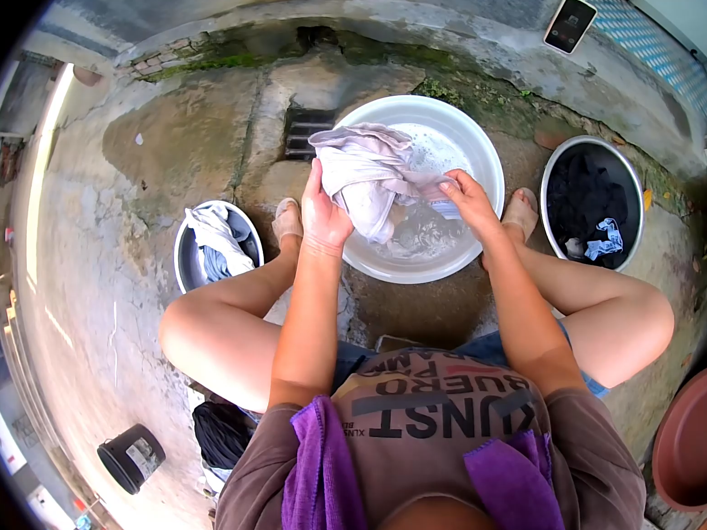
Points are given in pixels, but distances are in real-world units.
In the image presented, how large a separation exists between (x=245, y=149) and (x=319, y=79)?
1.106 feet

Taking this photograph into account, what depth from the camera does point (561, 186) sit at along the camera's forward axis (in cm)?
54.9

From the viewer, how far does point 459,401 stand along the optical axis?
0.23 metres

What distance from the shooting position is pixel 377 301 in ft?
2.48

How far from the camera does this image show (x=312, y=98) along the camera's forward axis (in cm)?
77.8

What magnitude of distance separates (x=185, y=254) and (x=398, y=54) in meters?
0.91

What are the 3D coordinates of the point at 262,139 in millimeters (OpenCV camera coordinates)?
(-317, -418, 850)

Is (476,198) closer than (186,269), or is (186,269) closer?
(476,198)

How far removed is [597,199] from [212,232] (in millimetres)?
1049

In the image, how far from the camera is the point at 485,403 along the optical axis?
0.720ft

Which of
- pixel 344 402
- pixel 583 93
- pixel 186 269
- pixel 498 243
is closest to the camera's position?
pixel 344 402

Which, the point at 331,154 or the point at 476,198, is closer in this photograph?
the point at 331,154

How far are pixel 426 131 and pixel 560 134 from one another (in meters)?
0.41

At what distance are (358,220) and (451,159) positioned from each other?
13.82 inches

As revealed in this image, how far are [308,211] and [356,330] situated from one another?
0.48 meters

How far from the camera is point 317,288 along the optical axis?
38.2cm

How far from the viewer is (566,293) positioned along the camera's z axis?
14.21 inches

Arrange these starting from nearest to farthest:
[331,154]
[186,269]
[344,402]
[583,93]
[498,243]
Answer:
[344,402] < [331,154] < [498,243] < [583,93] < [186,269]

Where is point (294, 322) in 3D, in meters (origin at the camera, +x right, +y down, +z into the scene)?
(-0.082, 0.077, 0.375)

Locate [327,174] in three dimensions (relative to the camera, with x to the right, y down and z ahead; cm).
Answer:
(-3.6, -12.0, 36.1)

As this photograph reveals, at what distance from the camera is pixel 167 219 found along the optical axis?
2.983ft

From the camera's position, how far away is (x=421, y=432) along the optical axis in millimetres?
209

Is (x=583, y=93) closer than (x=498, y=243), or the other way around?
(x=498, y=243)
